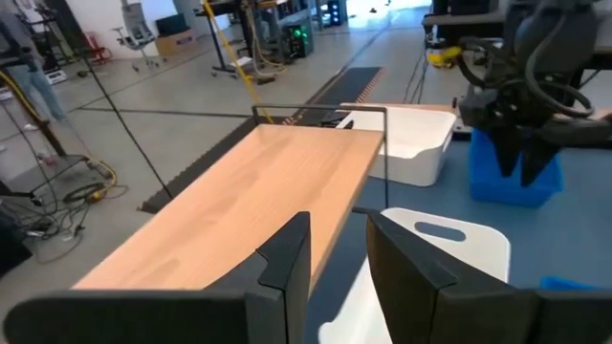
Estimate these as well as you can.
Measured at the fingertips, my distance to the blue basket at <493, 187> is 441 mm.
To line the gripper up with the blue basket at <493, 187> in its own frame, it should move 266 mm to the right and 120 mm down.
